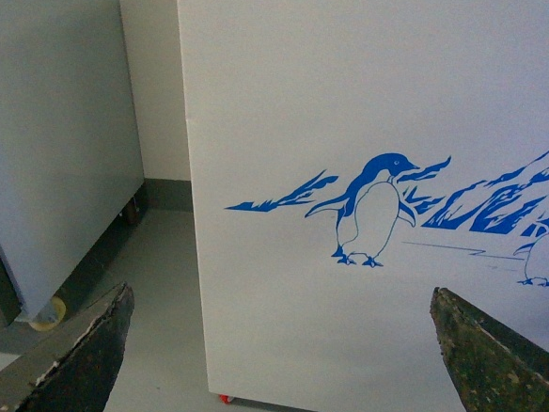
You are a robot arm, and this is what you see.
Left/right offset of the fridge at (368, 125) with respect to the end effector? Roughly is fine. Answer: 10 centimetres to the right
how far is the penguin-and-mountain decal off the gripper centerline, left or right? Roughly is fine. Answer: 23 centimetres to the right
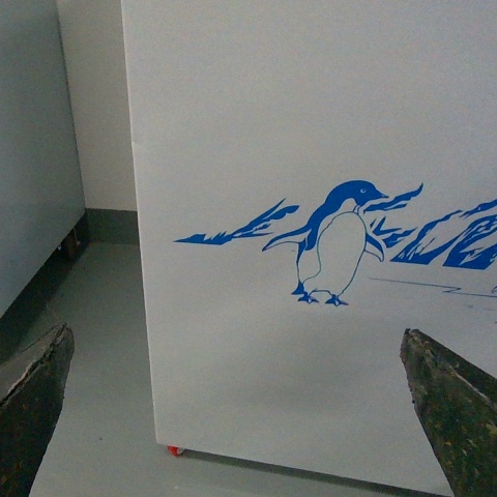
Left/right offset of the fridge at (331, 150) with respect to the end effector? Roughly is fine. Answer: 10 centimetres to the right
how far is the penguin-and-mountain decal off the gripper centerline, left or right? Roughly is fine. Answer: 23 centimetres to the right
